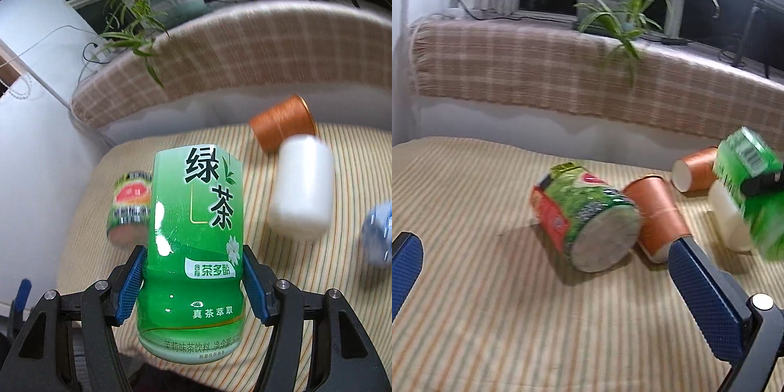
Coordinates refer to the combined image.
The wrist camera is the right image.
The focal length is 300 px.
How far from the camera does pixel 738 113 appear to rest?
0.494 meters

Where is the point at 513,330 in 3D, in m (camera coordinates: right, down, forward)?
(-0.057, 0.114, 0.224)

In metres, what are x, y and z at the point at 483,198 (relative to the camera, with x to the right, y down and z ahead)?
(-0.130, 0.005, 0.353)

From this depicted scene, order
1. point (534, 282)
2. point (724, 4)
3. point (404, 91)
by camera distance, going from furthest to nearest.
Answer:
point (724, 4) > point (404, 91) > point (534, 282)

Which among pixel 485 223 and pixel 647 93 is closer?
pixel 485 223

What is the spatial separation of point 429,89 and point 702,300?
1.751 ft

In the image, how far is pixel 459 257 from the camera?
27.1 centimetres

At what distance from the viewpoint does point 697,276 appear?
92mm

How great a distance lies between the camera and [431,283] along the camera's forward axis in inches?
9.24

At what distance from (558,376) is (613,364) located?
4.6 centimetres

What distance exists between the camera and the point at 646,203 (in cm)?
31.7

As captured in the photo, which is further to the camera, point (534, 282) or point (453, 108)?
point (453, 108)

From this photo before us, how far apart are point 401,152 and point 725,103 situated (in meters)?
0.565

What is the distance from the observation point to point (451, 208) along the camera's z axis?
0.322m

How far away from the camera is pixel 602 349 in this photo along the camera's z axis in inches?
8.88

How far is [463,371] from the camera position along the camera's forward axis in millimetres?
180

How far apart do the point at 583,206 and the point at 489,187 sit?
6.78 inches
